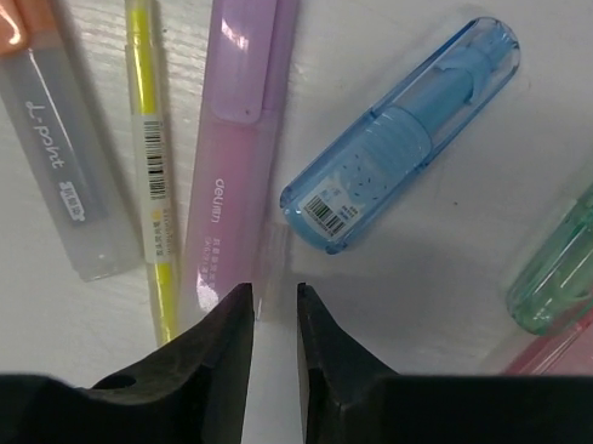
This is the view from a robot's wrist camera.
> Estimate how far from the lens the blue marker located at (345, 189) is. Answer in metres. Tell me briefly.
From the lens, the blue marker located at (345, 189) is about 0.14 metres away.
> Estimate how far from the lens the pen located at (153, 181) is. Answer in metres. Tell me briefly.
From the lens, the pen located at (153, 181) is about 0.15 metres away.
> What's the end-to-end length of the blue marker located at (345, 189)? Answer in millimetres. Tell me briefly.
The estimate for the length of the blue marker located at (345, 189) is 85 millimetres.
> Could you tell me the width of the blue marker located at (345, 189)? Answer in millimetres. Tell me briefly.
In reality, the blue marker located at (345, 189) is 23 millimetres wide.
